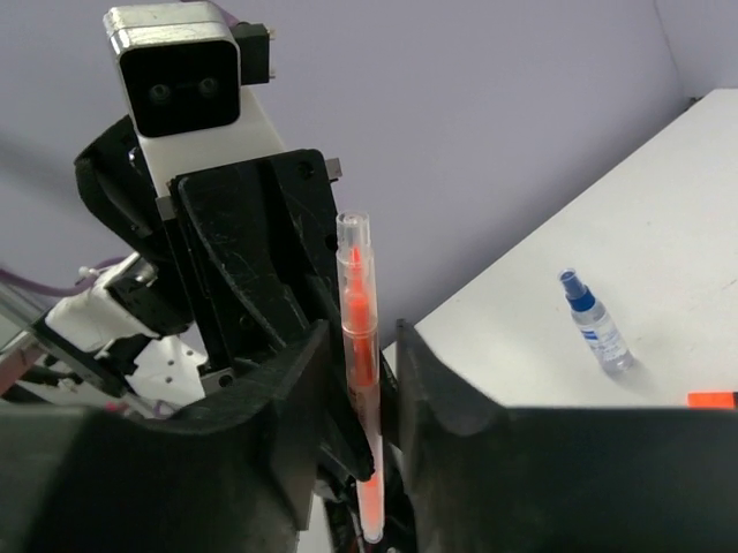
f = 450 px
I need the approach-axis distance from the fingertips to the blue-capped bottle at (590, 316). 16.2 cm
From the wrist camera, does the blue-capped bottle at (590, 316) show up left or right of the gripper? right
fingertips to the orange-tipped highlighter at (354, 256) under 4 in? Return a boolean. true
